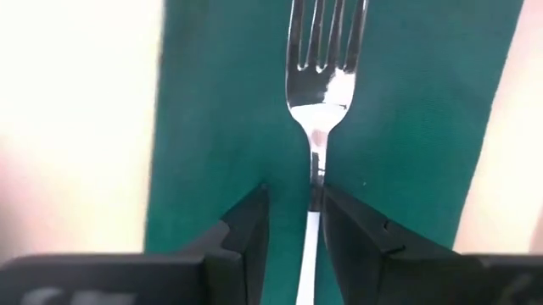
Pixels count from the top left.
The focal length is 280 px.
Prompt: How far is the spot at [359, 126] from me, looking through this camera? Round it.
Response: 0.11 m.

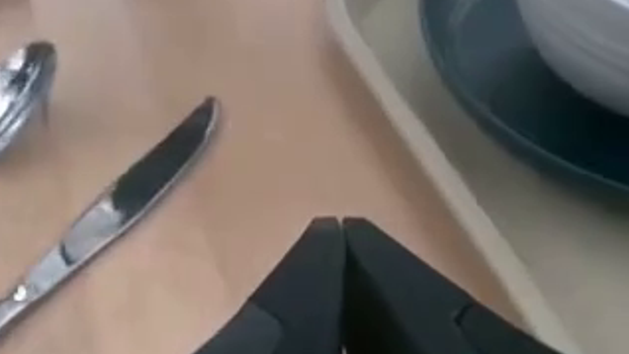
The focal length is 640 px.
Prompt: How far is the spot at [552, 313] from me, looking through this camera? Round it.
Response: 0.21 m.

